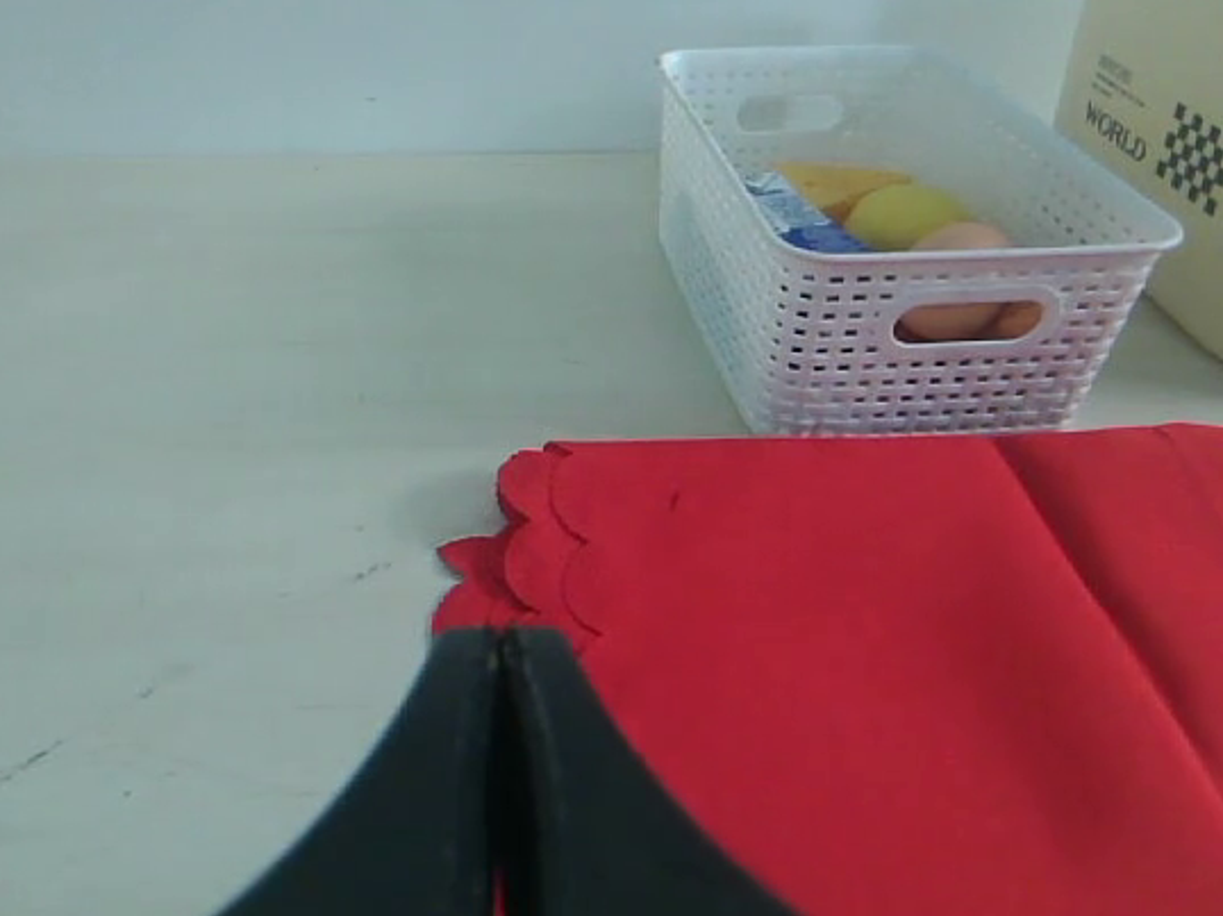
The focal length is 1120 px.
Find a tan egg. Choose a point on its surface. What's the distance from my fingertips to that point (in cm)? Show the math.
Where the fingertips would meet: pixel (511, 709), depth: about 12.0 cm
Tan egg: pixel (933, 323), depth: about 40.2 cm
Ahead = object depth - fingertip depth = 40.2 - 12.0 = 28.2 cm
Right of the fingertips: about 15.5 cm
Down from the fingertips: about -6.3 cm
Straight-line distance = sqrt(ahead^2 + right^2 + down^2) = sqrt(28.2^2 + 15.5^2 + (-6.3)^2) = 32.8 cm
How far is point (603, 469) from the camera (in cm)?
39.2
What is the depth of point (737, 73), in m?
0.550
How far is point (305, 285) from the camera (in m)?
0.534
